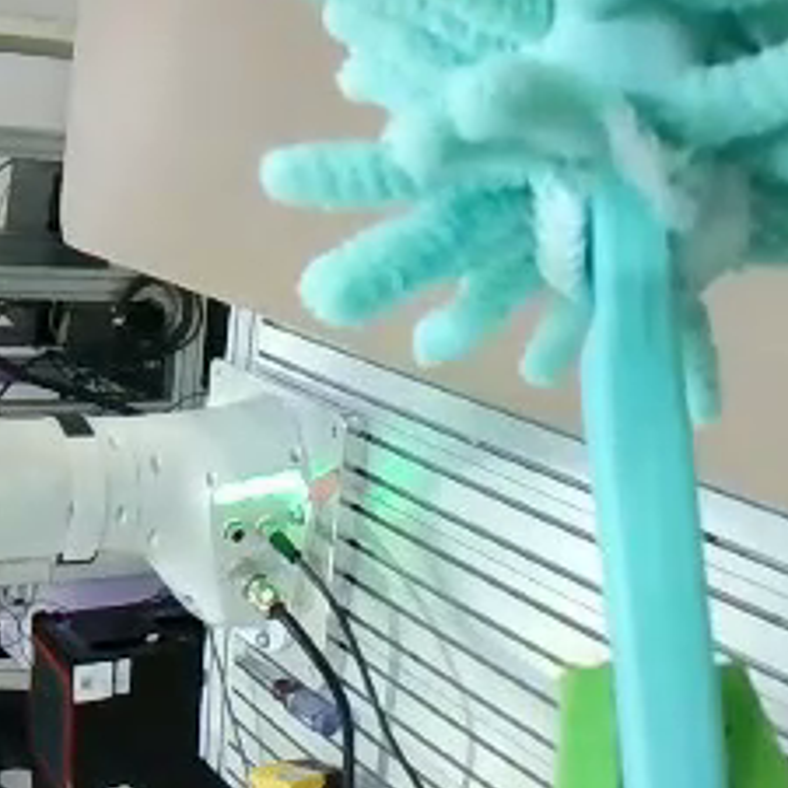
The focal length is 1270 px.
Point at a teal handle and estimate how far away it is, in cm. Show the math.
Position in the image: (632, 376)
Opposite edges: (614, 681), (716, 671)
Apparent span = √((716 - 614)² + (681 - 671)²) = 102 px
Physical span ≈ 1.0 cm
Distance = focal length × physical span / apparent span = 1270 × 1.0 / 102 = 12.5 cm
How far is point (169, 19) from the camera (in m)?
0.910
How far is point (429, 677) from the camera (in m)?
0.907
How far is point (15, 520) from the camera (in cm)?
85.4
